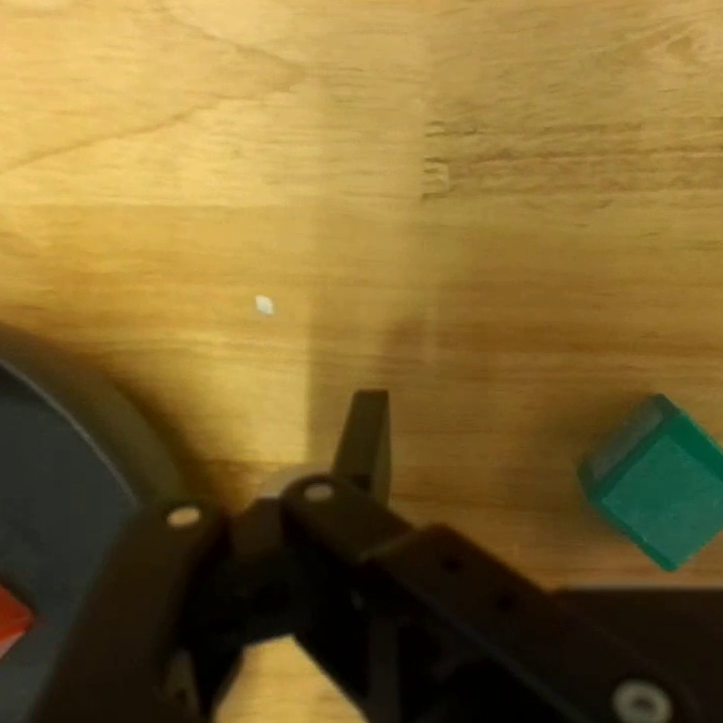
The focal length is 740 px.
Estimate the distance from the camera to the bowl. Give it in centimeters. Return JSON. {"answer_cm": 23.0}
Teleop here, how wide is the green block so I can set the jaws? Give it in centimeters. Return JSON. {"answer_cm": 3.8}
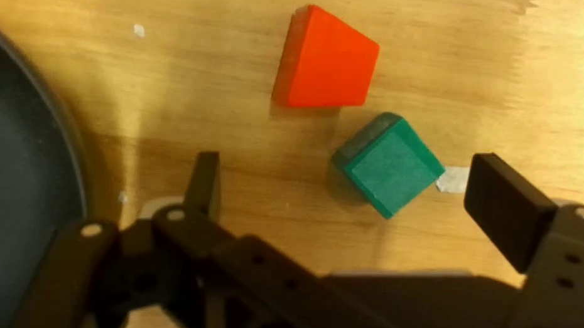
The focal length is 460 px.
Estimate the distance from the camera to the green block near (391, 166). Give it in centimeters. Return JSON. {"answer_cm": 19.8}
